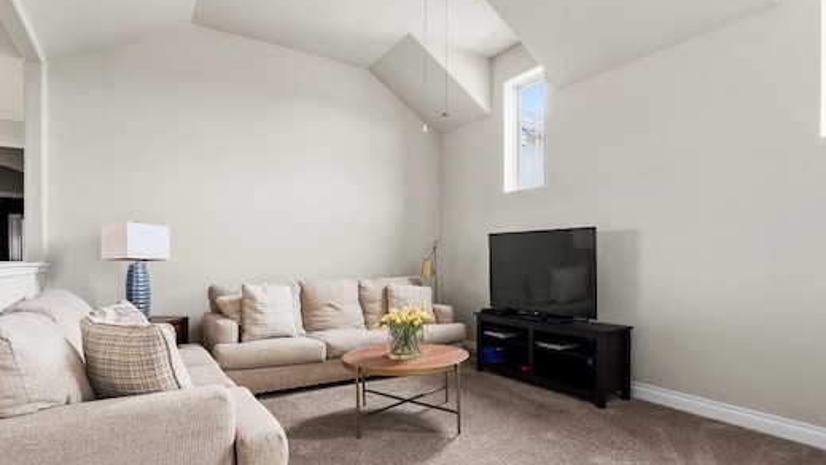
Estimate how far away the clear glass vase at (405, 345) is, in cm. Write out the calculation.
Opposite edges: (403, 325), (403, 360)
Real span ≈ 22.0 cm
Span in the image = 360 - 325 = 35 px
Focal length ≈ 490 px
Depth = focal length · real span / span in the image = 490 · 22.0 / 35 = 308.0 cm
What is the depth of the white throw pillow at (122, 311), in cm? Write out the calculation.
Opposite edges: (87, 316), (146, 316)
Real span ≈ 33.5 cm
Span in the image = 146 - 87 = 59 px
Depth = focal length · real span / span in the image = 490 · 33.5 / 59 = 278.2 cm
